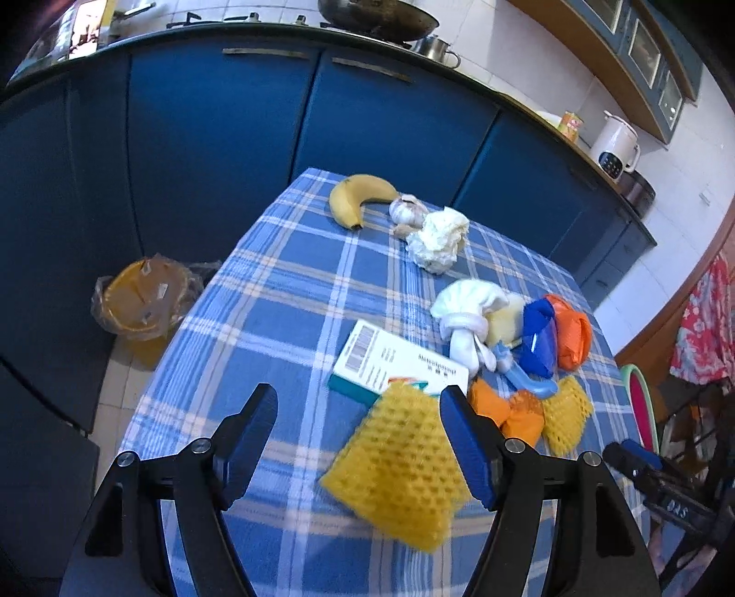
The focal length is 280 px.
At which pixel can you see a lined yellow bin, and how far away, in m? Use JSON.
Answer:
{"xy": [138, 303], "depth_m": 0.508}

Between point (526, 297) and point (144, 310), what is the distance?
0.71 meters

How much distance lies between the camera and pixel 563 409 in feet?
0.66

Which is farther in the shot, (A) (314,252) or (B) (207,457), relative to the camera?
(A) (314,252)

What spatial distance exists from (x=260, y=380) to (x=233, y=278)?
0.09 m

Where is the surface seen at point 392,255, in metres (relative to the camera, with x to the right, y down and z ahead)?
(0.034, -0.063, 0.299)

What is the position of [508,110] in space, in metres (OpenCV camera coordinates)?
(0.320, -0.443, 0.437)

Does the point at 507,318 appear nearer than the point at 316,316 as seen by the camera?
No

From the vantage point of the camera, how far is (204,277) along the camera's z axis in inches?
23.87

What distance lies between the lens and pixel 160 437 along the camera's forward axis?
0.12m

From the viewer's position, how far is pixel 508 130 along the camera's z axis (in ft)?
1.55

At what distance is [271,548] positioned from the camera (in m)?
0.10

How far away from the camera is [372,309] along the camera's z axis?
23.5 cm

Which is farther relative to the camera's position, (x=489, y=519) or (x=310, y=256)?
(x=310, y=256)

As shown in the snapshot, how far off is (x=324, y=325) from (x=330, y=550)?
15.2 centimetres

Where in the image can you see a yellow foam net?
(400, 464)

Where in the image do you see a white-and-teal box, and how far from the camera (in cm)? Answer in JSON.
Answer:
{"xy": [391, 363], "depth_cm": 18.0}

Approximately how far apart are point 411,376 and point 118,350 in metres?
0.83

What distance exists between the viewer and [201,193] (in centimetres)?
49.0

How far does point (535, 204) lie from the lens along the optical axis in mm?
641
